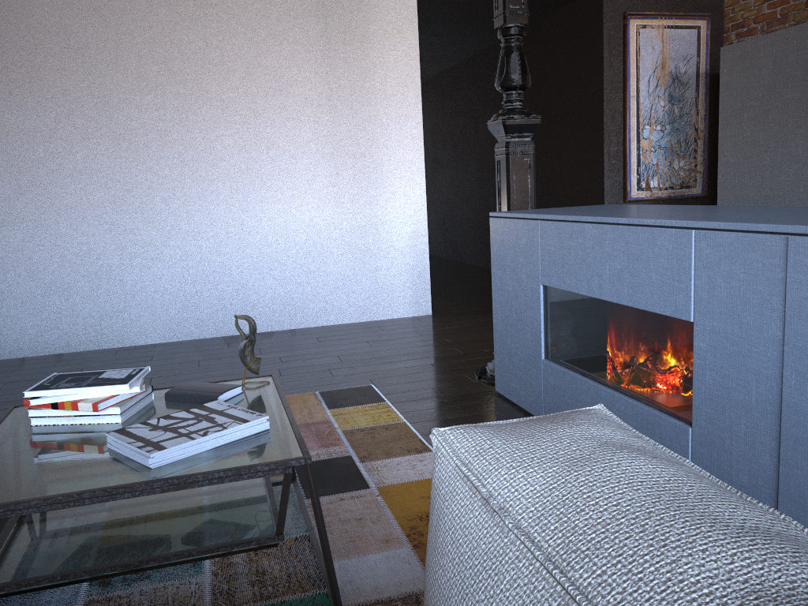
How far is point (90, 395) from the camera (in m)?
1.89
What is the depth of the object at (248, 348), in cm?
208.1
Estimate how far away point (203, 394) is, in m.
1.99
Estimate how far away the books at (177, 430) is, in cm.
166.6
